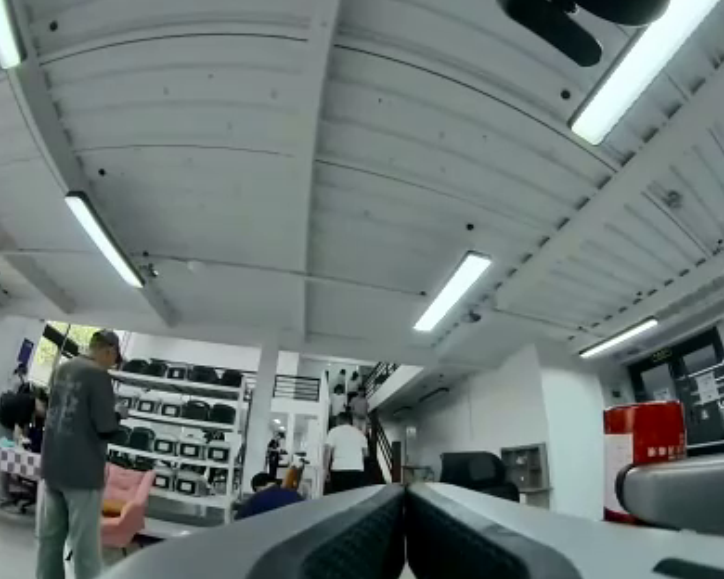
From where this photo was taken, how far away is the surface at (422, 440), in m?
It's roughly 5.24 m from the lens.

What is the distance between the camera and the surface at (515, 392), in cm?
Its depth is about 354 cm.

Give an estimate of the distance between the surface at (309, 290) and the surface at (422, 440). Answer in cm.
Straight line: 428 cm.

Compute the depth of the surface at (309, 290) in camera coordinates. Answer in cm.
302 cm from the camera.

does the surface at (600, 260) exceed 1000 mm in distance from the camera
Yes

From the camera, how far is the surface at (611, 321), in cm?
Somewhere near 298 cm.

